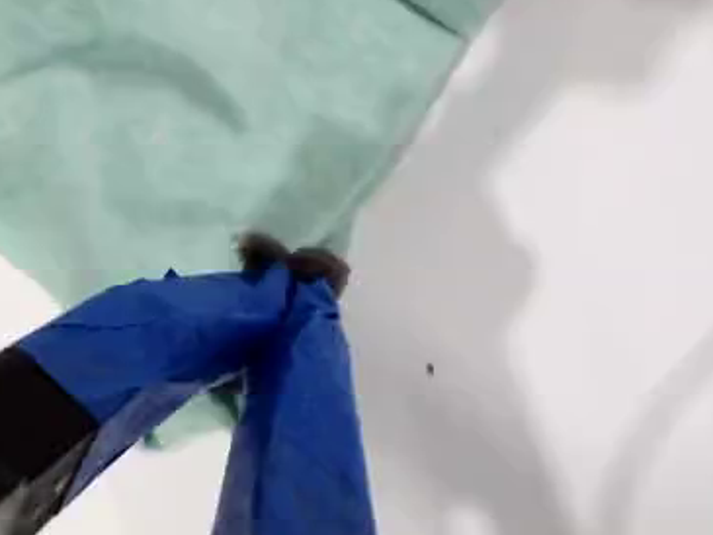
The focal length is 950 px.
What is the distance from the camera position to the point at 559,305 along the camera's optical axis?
0.856 feet

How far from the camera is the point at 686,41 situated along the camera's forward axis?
0.240 meters

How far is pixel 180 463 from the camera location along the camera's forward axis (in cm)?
31.8

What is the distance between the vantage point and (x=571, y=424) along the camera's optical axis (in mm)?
265

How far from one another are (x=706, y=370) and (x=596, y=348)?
0.026 meters

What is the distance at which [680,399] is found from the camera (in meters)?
0.253

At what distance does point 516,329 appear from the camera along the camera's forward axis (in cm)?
26.7

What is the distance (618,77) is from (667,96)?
0.041 ft

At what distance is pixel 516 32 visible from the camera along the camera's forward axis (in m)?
0.256

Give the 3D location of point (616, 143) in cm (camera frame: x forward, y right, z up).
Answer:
(25.0, 6.4, 3.1)

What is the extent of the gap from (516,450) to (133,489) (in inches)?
5.37

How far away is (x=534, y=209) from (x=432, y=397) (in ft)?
0.203

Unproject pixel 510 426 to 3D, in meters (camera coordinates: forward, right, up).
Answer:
(0.272, 0.043, -0.045)

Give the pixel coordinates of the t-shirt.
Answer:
[174,59]

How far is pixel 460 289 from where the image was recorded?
271 mm
